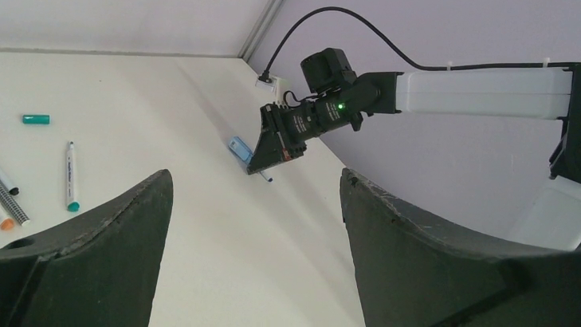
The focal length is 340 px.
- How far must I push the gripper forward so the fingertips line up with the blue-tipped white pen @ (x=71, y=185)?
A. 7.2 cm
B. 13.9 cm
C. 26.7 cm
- B
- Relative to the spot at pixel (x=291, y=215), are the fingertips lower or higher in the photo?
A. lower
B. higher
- B
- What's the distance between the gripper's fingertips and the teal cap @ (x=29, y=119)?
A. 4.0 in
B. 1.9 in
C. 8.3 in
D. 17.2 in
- D
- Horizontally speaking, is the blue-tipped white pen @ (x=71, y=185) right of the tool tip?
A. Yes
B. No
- B
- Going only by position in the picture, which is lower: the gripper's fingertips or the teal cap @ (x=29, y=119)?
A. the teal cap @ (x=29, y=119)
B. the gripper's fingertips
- B
